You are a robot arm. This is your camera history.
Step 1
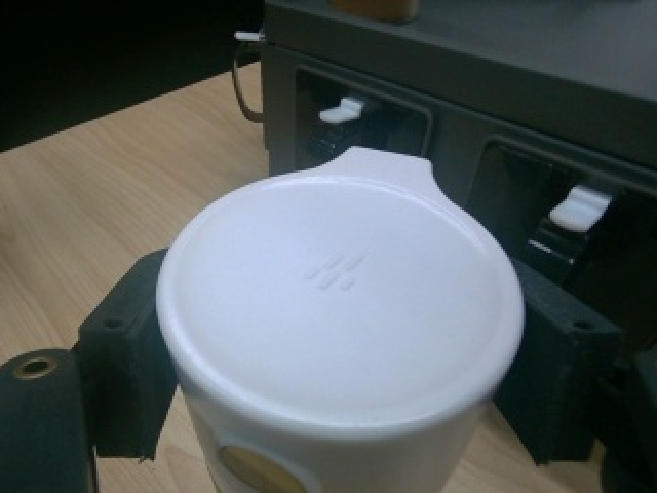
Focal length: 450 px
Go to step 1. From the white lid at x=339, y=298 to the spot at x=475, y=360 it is 2.3cm.
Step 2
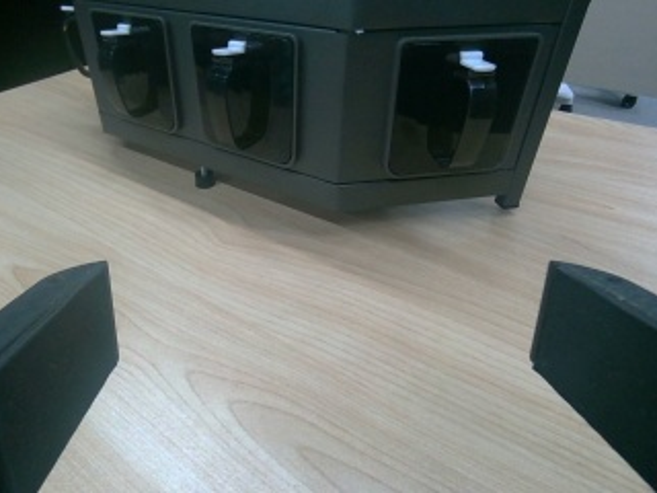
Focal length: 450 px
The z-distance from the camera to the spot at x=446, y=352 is 23.1cm.
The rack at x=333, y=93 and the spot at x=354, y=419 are 17.1cm apart.
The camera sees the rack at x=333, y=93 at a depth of 25.2cm.
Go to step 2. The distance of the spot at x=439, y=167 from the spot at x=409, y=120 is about 4.1cm.
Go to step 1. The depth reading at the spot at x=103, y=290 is 27.5cm.
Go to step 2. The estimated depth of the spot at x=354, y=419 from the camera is 19.7cm.
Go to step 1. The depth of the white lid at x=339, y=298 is 7.8cm.
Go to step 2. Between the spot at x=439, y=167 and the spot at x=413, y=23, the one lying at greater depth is the spot at x=439, y=167.
